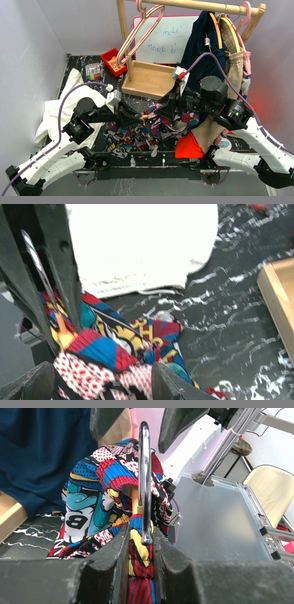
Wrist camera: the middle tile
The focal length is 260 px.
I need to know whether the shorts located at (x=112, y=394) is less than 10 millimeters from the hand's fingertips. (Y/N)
N
